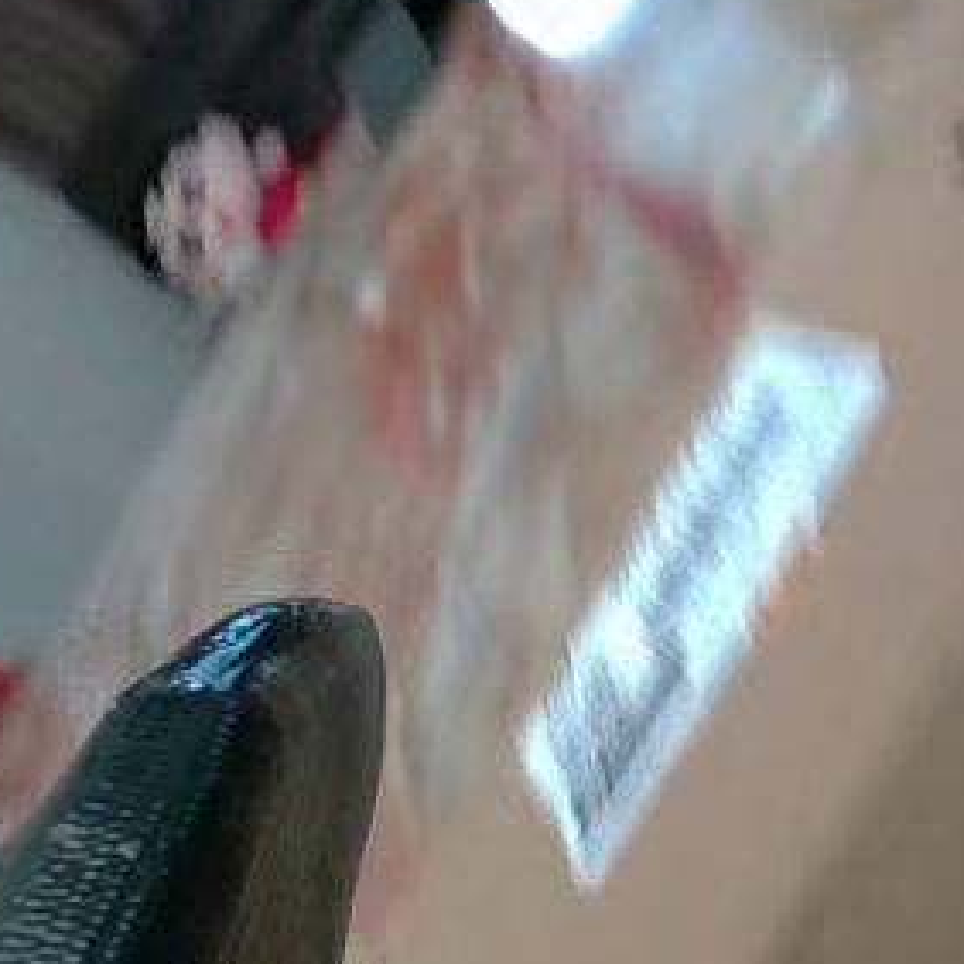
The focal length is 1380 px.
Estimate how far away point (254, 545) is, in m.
0.589
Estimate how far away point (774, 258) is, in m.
0.279
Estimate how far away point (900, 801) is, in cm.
17.2
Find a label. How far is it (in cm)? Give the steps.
Location: (654, 654)
Edges: (557, 821), (838, 336)
Size in the image = √((838 − 557)² + (821 − 336)²) = 561 px
Physical size ≈ 9.8 cm
Depth = focal length × physical size / size in the image = 1380 × 9.8 / 561 = 24.1 cm
